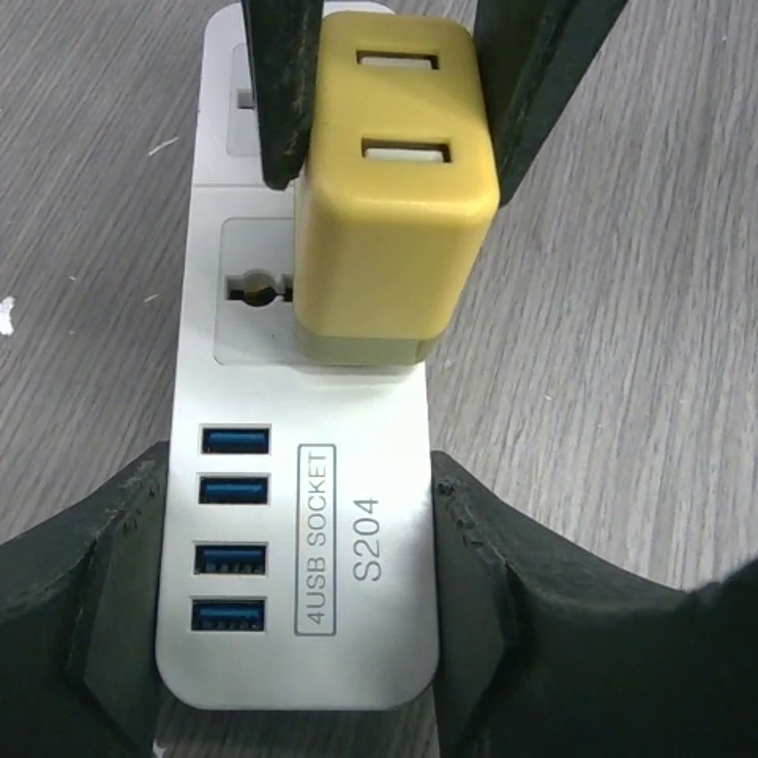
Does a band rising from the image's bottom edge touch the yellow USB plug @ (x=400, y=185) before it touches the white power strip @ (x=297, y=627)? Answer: no
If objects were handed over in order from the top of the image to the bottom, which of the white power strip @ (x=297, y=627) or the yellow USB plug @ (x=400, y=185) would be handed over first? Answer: the yellow USB plug
